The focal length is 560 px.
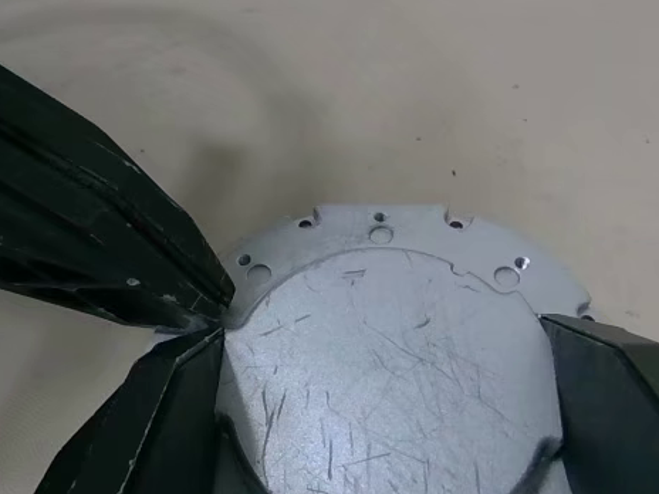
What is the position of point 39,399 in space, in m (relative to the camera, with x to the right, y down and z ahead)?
(-0.065, 0.034, 0.121)

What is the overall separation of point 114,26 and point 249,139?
71 mm

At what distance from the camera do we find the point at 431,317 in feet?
0.330

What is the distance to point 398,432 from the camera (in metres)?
0.090

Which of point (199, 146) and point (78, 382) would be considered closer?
point (78, 382)

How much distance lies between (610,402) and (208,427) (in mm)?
60

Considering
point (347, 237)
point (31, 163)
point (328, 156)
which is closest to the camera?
point (31, 163)

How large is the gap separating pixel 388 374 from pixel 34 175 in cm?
6.5

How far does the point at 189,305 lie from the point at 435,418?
4.7 centimetres

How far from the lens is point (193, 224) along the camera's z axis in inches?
3.93

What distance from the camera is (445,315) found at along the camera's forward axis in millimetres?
101

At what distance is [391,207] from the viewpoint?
0.115 metres

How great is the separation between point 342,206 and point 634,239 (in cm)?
8.3

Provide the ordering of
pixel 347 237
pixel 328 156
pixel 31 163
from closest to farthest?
pixel 31 163 → pixel 347 237 → pixel 328 156

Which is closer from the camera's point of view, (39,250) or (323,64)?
(39,250)

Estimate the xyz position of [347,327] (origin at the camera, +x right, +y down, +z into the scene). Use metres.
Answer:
(0.003, 0.014, 0.100)

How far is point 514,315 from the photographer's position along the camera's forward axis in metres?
0.101

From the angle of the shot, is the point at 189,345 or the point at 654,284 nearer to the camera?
the point at 189,345

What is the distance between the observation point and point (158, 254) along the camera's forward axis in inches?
3.73

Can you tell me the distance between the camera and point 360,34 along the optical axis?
189mm

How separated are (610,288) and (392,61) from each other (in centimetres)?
9.6

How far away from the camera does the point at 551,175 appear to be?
0.160 meters

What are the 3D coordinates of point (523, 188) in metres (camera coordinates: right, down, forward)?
(0.054, -0.016, 0.158)
